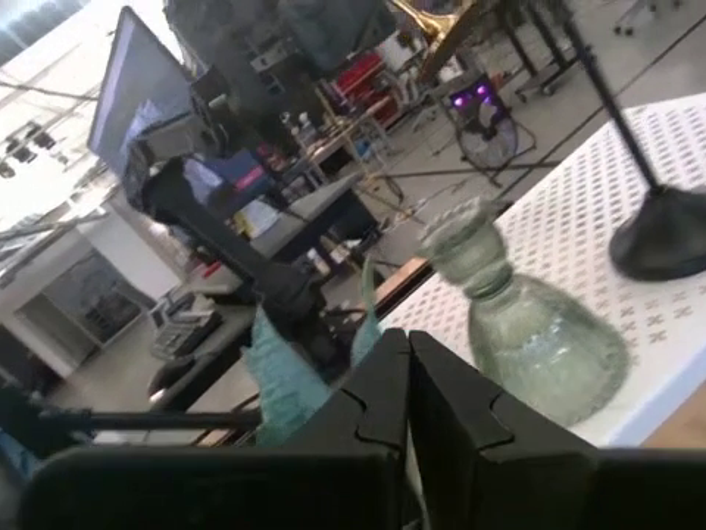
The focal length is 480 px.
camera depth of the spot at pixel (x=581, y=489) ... 0.04 m
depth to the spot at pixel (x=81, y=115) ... 4.13 m
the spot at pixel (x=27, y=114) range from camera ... 3.95 m
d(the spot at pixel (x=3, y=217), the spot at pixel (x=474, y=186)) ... 3.85 m
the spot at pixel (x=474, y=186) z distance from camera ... 3.49 m
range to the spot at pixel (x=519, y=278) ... 0.21 m
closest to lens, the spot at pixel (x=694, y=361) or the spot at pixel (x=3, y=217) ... The spot at pixel (x=694, y=361)
